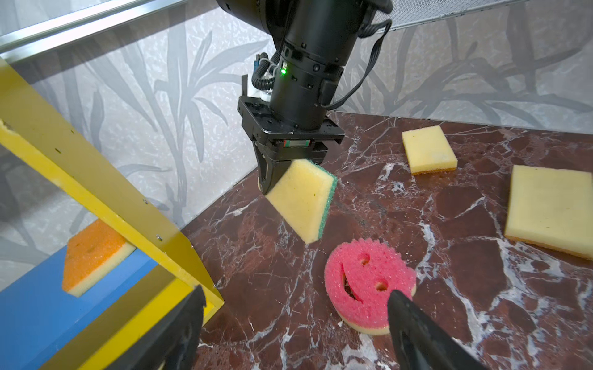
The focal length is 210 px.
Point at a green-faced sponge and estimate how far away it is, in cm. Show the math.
Location: (300, 199)
Edges: (280, 178), (327, 215)
Apparent size = sqrt((327 - 280)^2 + (215 - 178)^2) = 60 px
Actual size ≈ 6.3 cm
Depth = focal length * actual size / apparent size = 210 * 6.3 / 60 = 22.1 cm
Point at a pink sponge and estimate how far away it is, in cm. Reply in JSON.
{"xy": [359, 276], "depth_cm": 25.5}
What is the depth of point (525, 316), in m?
0.210
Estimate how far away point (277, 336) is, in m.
0.274
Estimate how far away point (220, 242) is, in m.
0.435
